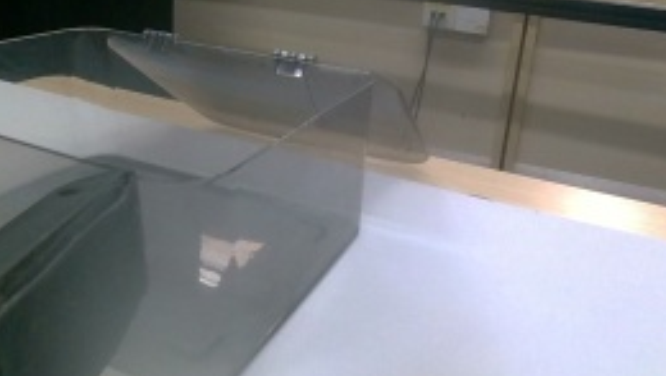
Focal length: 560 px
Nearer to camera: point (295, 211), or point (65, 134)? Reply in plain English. Of point (65, 134) and point (295, 211), the one nearer the lens is point (295, 211).
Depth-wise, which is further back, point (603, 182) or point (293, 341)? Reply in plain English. Given point (603, 182) and point (293, 341), the farther one from the lens is point (603, 182).
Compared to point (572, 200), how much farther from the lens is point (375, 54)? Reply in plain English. The extra depth of point (375, 54) over point (572, 200) is 108.3cm.
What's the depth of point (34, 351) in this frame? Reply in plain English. The distance between the lens and point (34, 351) is 6.6cm.
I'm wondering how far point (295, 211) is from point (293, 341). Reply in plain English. Measured point to point, point (293, 341) and point (295, 211) are 6.2cm apart.
